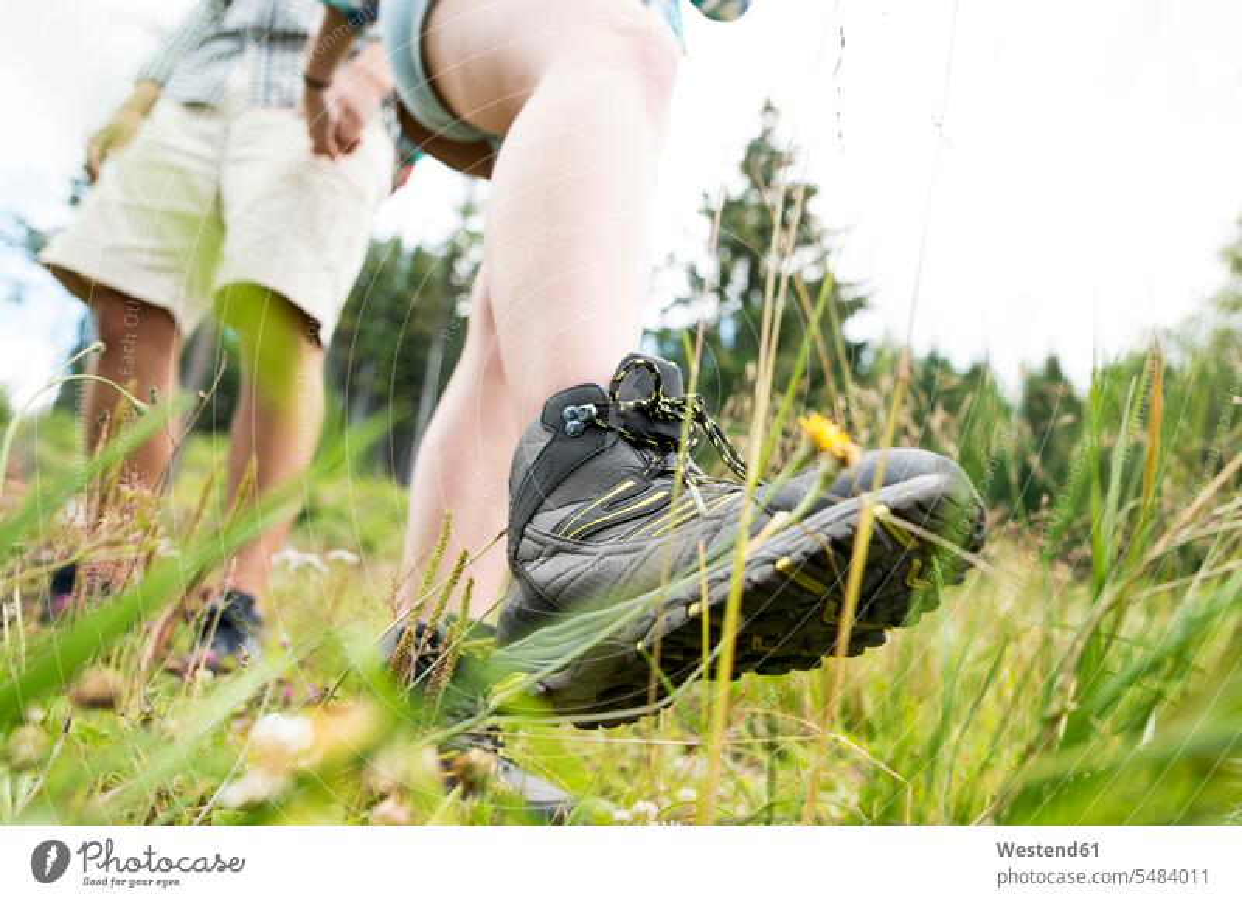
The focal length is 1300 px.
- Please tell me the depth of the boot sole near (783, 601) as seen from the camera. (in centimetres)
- about 66.4 centimeters
